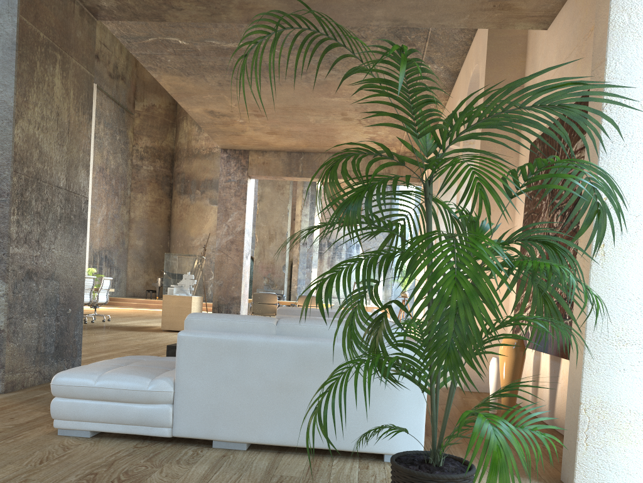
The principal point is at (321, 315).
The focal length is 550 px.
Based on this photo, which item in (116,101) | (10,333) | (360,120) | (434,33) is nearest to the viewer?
(10,333)

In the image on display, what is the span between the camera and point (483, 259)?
153 centimetres

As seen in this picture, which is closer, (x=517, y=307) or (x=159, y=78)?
(x=517, y=307)

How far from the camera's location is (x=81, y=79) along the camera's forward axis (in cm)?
488

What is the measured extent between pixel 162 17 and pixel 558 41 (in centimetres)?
339

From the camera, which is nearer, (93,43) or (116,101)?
(93,43)

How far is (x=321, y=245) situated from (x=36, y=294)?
68.7 feet

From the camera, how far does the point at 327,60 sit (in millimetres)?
7010

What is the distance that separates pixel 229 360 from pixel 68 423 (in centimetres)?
97

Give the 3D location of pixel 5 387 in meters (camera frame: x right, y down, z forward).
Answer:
(-2.34, 0.52, 4.08)

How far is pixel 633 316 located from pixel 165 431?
243cm

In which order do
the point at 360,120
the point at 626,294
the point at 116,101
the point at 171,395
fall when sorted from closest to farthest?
the point at 626,294 < the point at 171,395 < the point at 360,120 < the point at 116,101

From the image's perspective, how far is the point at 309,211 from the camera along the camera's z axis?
19.5 metres

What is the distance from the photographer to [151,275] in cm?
2658

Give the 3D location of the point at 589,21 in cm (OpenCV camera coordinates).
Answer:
(185, -203, 379)

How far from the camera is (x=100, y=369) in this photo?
314 cm

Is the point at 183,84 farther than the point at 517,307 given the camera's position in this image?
Yes

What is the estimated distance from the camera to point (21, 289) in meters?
4.20

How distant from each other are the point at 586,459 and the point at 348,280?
166cm

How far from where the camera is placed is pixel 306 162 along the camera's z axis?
11512 millimetres

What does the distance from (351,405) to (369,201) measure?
4.38 ft

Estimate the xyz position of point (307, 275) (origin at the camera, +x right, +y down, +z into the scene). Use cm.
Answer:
(-48, -144, 1961)

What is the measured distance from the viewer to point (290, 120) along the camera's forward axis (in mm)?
9479
